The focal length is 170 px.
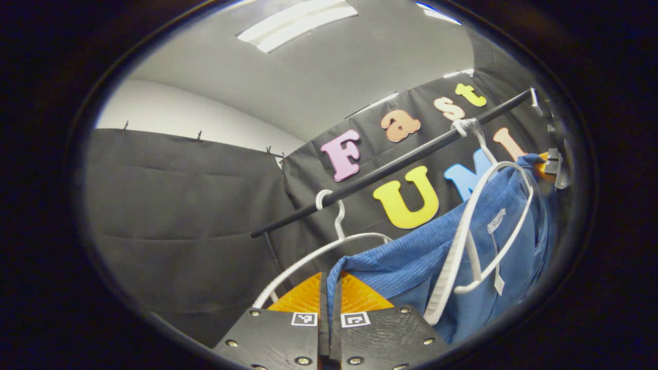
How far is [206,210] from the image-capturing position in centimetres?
66.1

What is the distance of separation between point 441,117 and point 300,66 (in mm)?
1753

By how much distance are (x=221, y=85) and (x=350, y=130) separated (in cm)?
177.3

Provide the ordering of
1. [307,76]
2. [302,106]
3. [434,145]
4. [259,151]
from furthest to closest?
[302,106]
[307,76]
[259,151]
[434,145]

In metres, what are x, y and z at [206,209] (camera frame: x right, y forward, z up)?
(-0.623, 0.659, -0.134)

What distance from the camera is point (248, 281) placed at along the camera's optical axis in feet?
1.962

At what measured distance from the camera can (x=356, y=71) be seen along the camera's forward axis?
5.573 feet

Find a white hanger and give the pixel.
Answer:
(464,241)

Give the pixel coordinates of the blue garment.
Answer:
(410,262)

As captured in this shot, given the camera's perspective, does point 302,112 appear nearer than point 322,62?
No

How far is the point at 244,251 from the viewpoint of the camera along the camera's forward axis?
2.273ft

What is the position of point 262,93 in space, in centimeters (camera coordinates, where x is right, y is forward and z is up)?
(-86.3, 169.6, 139.1)

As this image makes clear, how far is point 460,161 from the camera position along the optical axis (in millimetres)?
646

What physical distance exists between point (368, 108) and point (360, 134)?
0.856 feet

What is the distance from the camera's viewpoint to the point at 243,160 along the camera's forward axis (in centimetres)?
107.3

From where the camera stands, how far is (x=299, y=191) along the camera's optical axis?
1124mm

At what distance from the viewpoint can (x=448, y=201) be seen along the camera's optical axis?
0.659 meters

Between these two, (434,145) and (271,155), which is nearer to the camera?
(434,145)

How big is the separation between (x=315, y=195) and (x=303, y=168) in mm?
257

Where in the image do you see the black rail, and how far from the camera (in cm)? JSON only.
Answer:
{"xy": [391, 166], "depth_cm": 22.4}
